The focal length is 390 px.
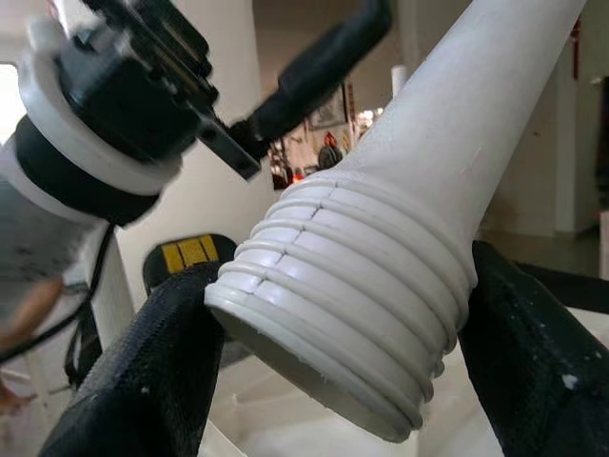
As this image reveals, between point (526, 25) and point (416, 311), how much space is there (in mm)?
78

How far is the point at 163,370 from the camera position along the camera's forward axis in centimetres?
6.1

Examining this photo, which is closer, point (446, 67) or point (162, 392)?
point (162, 392)

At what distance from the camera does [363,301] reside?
61 mm

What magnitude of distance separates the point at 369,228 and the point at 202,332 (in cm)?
3.6

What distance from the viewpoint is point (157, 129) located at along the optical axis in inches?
4.95

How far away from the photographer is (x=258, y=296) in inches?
2.50

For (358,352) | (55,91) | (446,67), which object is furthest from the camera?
(55,91)

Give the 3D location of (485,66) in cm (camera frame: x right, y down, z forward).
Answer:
(4.1, -3.6, 8.7)

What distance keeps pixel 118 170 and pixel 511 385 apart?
0.415 ft

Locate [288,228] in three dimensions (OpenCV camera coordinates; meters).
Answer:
(-0.003, 0.001, 0.071)

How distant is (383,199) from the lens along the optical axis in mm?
69

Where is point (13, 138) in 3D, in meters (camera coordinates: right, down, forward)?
(-0.104, -0.031, 0.136)

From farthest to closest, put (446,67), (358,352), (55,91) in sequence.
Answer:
(55,91) → (446,67) → (358,352)

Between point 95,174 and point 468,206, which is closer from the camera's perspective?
point 468,206

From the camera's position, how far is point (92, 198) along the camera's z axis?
0.456ft

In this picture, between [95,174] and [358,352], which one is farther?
[95,174]

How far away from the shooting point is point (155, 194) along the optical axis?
0.489 ft

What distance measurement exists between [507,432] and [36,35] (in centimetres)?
17.1

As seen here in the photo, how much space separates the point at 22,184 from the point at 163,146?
0.175 feet

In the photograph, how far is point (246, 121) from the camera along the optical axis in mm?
143

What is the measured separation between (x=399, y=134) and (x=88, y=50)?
0.10 metres

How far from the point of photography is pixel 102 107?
4.61 inches
